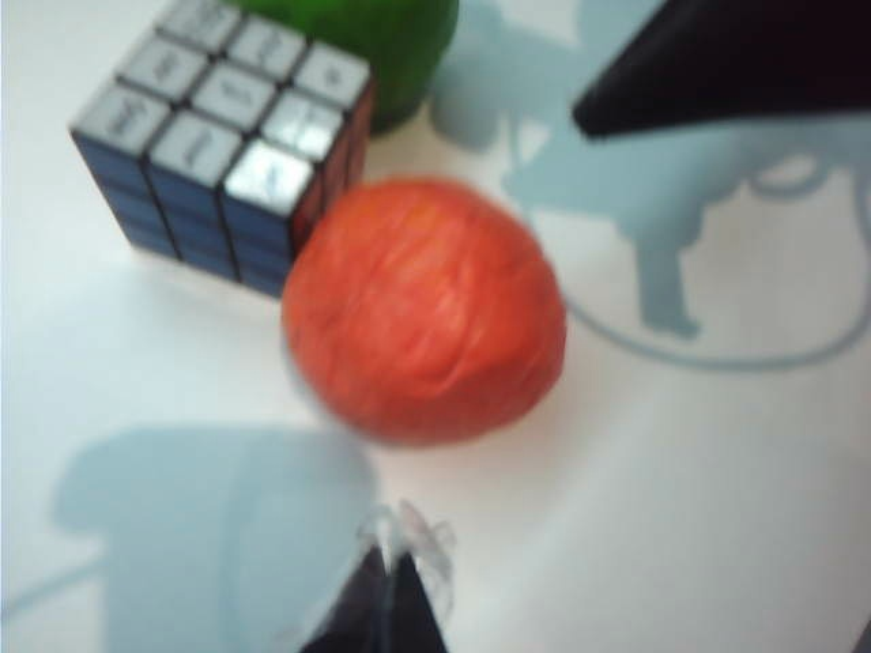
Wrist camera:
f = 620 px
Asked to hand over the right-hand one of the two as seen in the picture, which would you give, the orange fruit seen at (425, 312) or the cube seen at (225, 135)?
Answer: the orange fruit
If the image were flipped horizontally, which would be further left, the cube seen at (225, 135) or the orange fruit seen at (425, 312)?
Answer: the orange fruit
